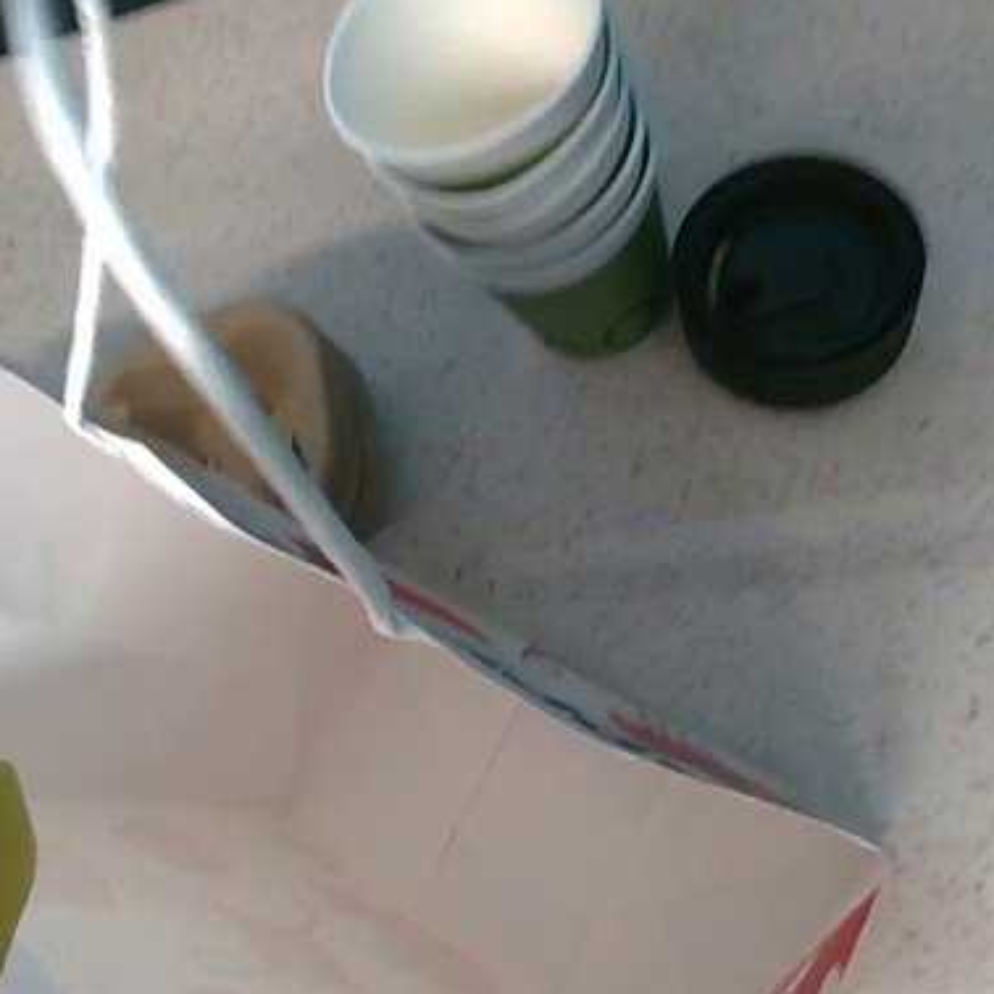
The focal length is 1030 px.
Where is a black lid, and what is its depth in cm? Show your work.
Location: (798, 256)
Edge pixels: (799, 156), (799, 406)
Size in the image = 406 - 156 = 250 px
Real size: about 9.4 cm
Depth = focal length * real size / size in the image = 1030 * 9.4 / 250 = 38.7 cm
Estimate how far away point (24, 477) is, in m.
0.22
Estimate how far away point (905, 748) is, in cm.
35.8
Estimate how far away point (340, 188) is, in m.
0.53
